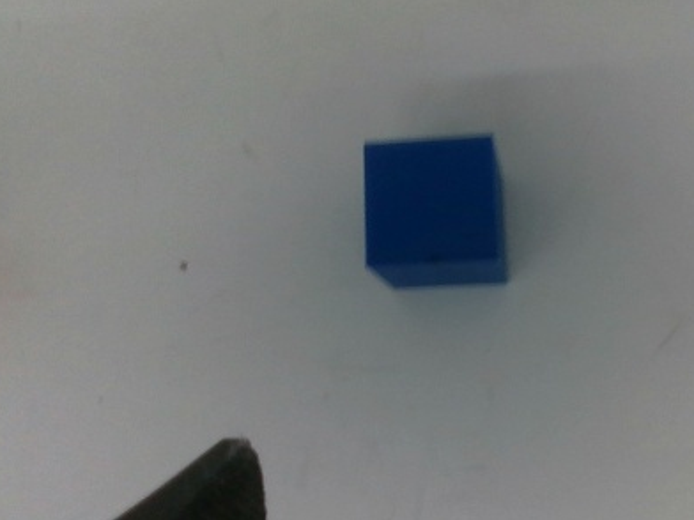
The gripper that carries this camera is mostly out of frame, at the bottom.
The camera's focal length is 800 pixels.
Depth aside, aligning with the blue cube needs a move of 1.7 centimeters to the left and 0.6 centimeters up.
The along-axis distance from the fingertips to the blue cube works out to 19.8 centimeters.
